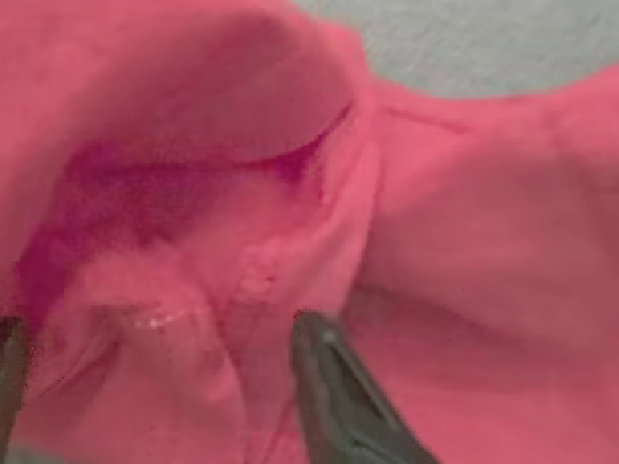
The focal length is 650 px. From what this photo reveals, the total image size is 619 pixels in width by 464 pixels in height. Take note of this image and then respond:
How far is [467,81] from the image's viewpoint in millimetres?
172

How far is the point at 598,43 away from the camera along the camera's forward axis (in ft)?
0.583

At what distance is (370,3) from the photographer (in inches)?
7.80

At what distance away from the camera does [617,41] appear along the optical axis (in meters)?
0.178

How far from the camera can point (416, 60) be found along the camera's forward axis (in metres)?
0.179

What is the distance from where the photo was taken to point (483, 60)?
177 millimetres

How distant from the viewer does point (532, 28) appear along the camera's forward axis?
0.183 metres
